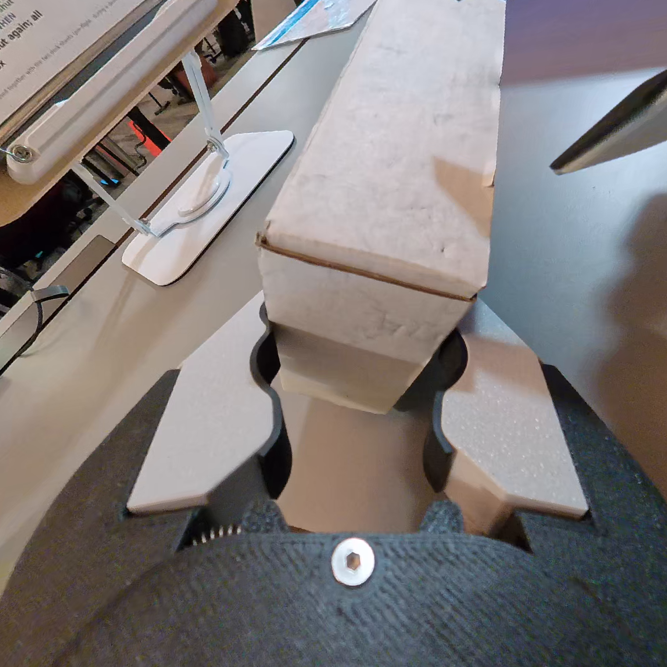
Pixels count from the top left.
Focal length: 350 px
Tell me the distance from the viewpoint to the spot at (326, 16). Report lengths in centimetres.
~56.4 centimetres

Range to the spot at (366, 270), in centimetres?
~8.0 centimetres

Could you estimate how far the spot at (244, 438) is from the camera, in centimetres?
~7.5 centimetres

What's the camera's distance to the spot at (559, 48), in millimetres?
~244 millimetres

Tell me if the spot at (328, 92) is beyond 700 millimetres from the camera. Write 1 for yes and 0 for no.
0

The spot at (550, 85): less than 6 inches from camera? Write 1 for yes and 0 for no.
0

